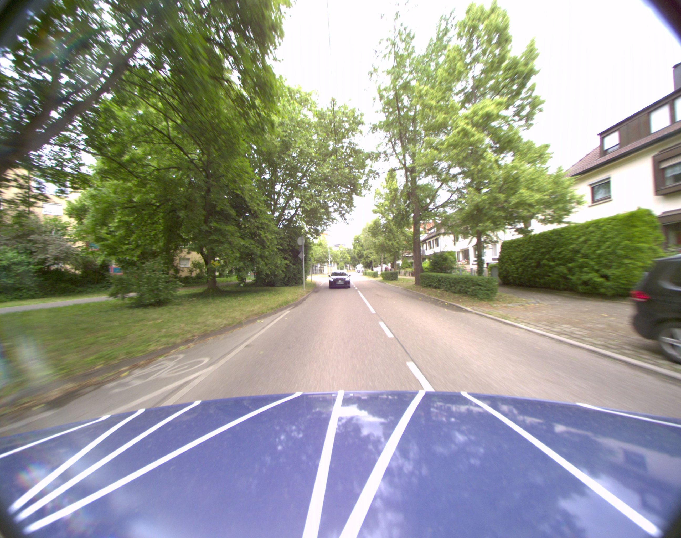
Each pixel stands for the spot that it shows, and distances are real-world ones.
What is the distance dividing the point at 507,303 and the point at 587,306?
90.1 inches

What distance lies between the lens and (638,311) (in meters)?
3.89

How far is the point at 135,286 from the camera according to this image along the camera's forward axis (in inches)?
363

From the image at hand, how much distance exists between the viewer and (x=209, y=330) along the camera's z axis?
6.33m

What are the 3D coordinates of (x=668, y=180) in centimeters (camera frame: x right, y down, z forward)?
(1466, -407, 1073)

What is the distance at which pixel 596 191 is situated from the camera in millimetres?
14036

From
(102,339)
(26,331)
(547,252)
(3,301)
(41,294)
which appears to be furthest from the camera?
(41,294)

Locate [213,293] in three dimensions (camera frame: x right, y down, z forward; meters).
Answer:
(-6.96, 1.20, 13.03)

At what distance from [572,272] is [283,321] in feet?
38.0

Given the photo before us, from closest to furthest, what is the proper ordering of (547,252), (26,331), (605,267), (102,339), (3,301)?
(102,339) < (26,331) < (605,267) < (547,252) < (3,301)

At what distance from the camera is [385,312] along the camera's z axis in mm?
8844

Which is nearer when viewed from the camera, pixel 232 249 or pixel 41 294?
pixel 232 249

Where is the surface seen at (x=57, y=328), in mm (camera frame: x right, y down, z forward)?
(-7650, 1515, 6423)

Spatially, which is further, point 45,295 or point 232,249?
point 45,295

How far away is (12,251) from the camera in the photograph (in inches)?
593

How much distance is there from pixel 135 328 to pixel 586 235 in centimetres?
1566

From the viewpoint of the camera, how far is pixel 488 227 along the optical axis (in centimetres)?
727

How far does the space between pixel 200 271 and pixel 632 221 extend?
1686 inches

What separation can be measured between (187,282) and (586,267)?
35.2 meters

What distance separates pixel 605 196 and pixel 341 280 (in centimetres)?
1698

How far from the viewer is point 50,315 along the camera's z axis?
8538 millimetres

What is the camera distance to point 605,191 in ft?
44.5

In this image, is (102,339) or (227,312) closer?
(102,339)
